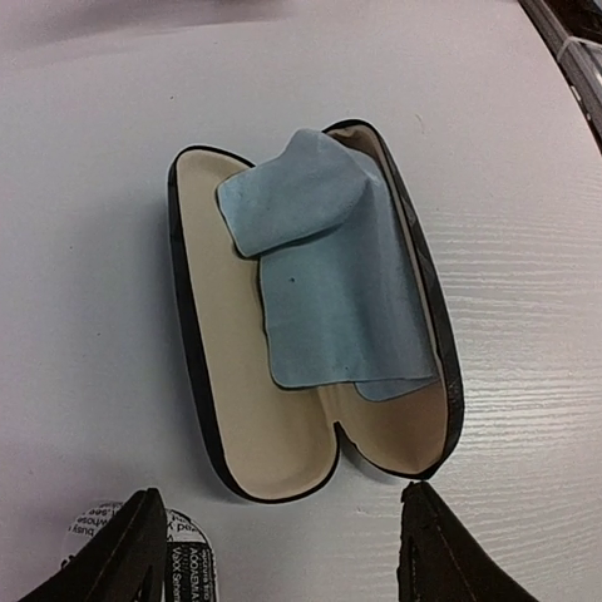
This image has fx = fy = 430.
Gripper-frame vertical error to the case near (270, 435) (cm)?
Go 3.5 cm down.
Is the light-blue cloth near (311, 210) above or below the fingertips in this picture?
The light-blue cloth near (311, 210) appears above the fingertips in the picture.
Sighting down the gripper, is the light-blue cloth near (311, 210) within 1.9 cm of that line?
no
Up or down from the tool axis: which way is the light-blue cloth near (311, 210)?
Move up.
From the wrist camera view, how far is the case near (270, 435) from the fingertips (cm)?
I estimate 7.3 cm.
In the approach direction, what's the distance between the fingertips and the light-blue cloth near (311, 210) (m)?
Roughly 0.126 m ahead of the tips.
